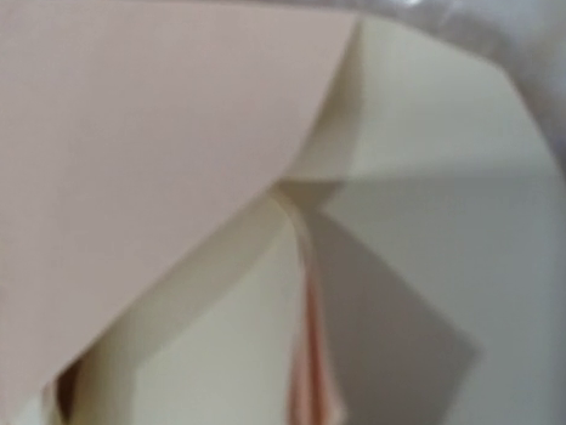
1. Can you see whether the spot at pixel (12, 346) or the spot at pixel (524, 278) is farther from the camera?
The spot at pixel (12, 346)
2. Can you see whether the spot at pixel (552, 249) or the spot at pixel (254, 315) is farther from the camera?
The spot at pixel (254, 315)
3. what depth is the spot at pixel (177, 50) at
Approx. 3.5 inches
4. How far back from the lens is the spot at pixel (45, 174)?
Approx. 4.2 inches
